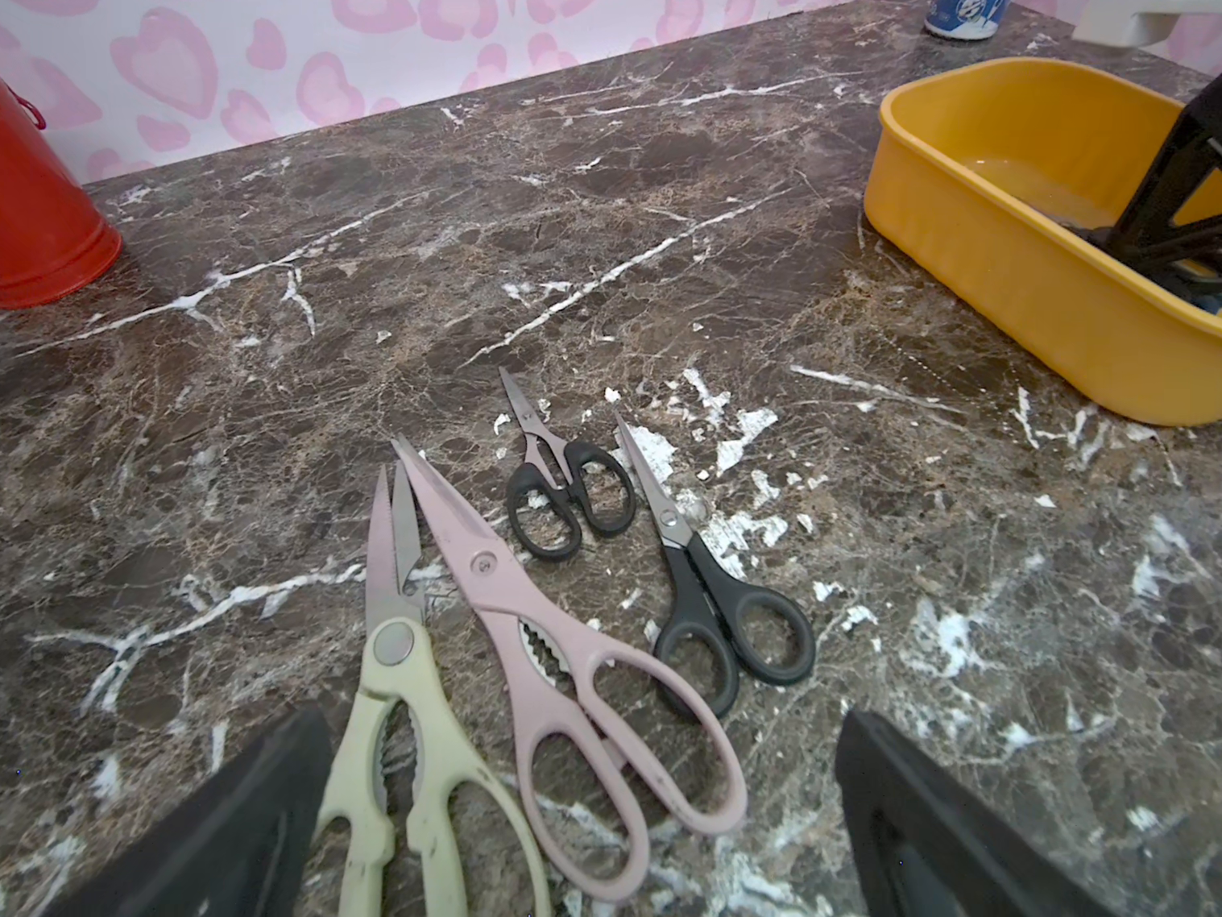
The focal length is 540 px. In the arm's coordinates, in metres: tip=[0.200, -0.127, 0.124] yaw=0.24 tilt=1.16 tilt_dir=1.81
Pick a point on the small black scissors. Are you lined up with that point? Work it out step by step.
Small black scissors: at (535, 479)
Where the gripper would land if lowered vertically: (579, 820)
Offset right in the picture ≈ -0.021 m
Offset up in the picture ≈ 0.126 m
Picture right, in the arm's axes = (cos(yaw), sin(yaw)) = (cos(0.24), sin(0.24)) = (0.971, 0.238)
Picture up, in the arm's axes = (-sin(yaw), cos(yaw)) = (-0.238, 0.971)
Move = offset right × picture right + offset up × picture up = -0.021 × (0.971, 0.238) + 0.126 × (-0.238, 0.971) = (-0.050, 0.117) m
Target = tip + move = (0.200, -0.127) + (-0.050, 0.117) = (0.150, -0.010) m
Length of the move = √((-0.050)² + 0.117²) = 0.127 m
Lined up (within 0.02 m)? 0.127 ≥ 0.02, so no
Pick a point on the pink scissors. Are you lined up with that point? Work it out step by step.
Pink scissors: at (497, 586)
Where the gripper would land if lowered vertically: (579, 820)
Offset right in the picture ≈ -0.034 m
Offset up in the picture ≈ 0.075 m
Picture right, in the arm's axes = (cos(yaw), sin(yaw)) = (cos(0.24), sin(0.24)) = (0.971, 0.238)
Picture up, in the arm's axes = (-sin(yaw), cos(yaw)) = (-0.238, 0.971)
Move = offset right × picture right + offset up × picture up = -0.034 × (0.971, 0.238) + 0.075 × (-0.238, 0.971) = (-0.051, 0.065) m
Target = tip + move = (0.200, -0.127) + (-0.051, 0.065) = (0.149, -0.062) m
Length of the move = √((-0.051)² + 0.065²) = 0.083 m
Lined up (within 0.02 m)? 0.083 ≥ 0.02, so no
